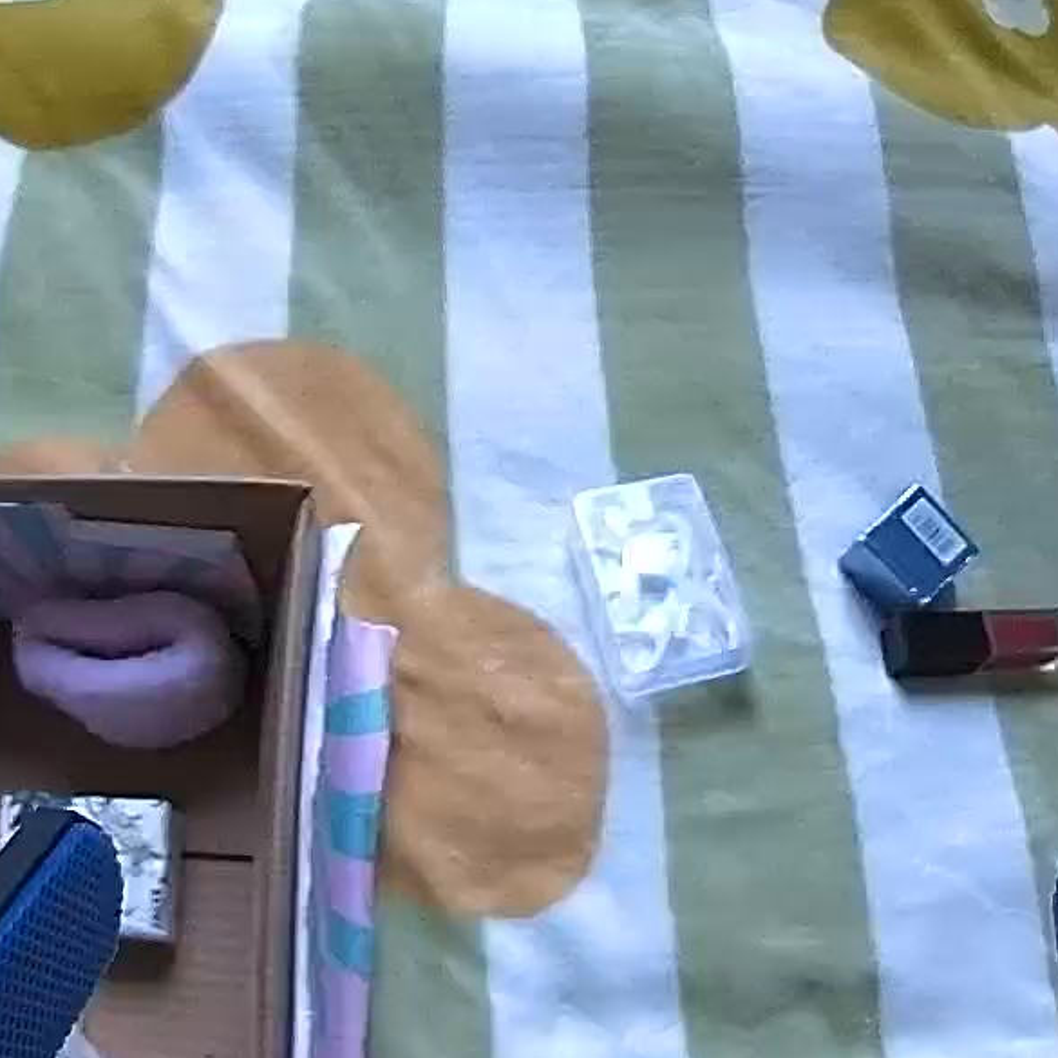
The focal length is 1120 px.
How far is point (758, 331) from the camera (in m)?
0.49
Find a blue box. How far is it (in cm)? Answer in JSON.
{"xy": [917, 548], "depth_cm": 42.9}
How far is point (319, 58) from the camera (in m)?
0.50
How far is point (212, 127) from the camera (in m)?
0.49
